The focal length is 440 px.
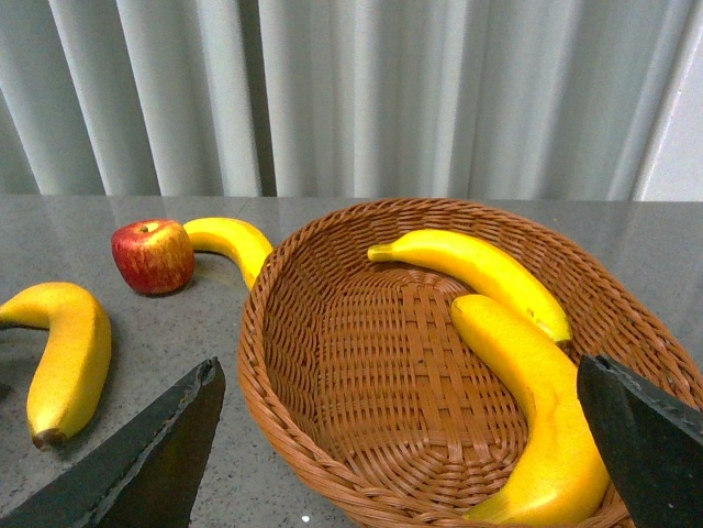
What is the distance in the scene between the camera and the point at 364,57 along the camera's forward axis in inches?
21.63

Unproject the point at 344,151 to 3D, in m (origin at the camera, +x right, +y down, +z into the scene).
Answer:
(-0.011, -0.172, 0.637)

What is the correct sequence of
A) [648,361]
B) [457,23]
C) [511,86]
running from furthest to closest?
1. [511,86]
2. [457,23]
3. [648,361]

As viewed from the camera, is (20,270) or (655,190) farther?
(655,190)

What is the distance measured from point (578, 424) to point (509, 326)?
93 mm

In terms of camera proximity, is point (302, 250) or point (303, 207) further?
point (303, 207)

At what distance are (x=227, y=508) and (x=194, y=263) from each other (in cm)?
25.9

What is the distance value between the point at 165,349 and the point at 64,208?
387 millimetres

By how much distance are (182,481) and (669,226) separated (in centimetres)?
64.7

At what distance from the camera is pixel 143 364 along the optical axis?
0.331 m

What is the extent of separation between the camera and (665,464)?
2.97 inches

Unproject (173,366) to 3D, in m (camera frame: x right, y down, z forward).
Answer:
(-0.135, 0.073, 0.328)

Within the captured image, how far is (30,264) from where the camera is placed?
0.465 meters

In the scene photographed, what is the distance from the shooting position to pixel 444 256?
39.5 centimetres

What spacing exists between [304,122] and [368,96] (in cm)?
9.8

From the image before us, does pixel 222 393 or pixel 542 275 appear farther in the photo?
pixel 542 275

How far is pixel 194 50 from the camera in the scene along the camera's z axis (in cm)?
58.9

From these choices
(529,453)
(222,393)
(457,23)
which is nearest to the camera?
(222,393)

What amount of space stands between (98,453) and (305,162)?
0.601m

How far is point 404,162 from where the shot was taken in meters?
0.652

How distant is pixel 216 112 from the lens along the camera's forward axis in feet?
2.004

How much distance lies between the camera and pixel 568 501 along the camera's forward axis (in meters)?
0.189

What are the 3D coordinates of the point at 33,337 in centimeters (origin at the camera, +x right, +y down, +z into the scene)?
(-26.4, 5.6, 35.9)
